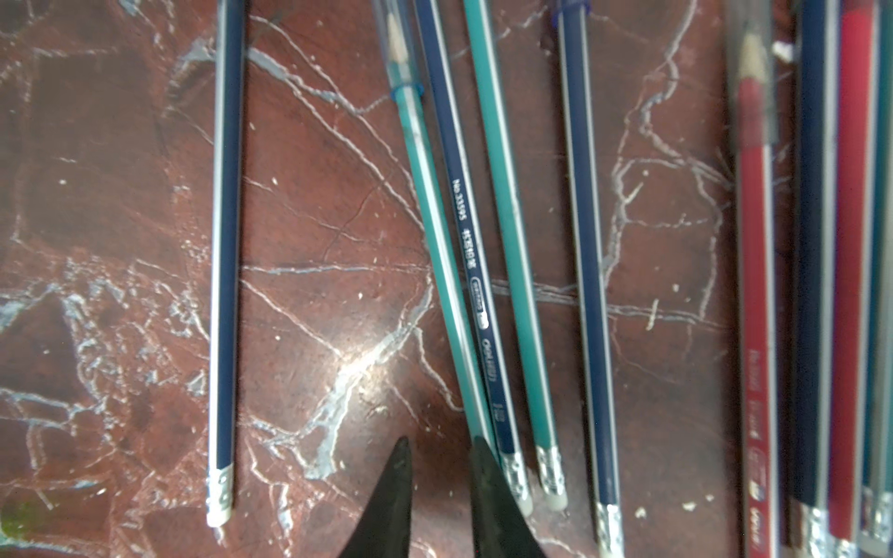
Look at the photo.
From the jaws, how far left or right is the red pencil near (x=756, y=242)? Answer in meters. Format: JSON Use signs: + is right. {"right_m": 0.088}
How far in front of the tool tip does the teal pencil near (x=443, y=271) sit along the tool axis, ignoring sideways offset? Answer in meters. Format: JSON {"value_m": 0.025}
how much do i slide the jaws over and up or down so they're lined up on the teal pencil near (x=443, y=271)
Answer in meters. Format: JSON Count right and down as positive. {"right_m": 0.001, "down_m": -0.045}
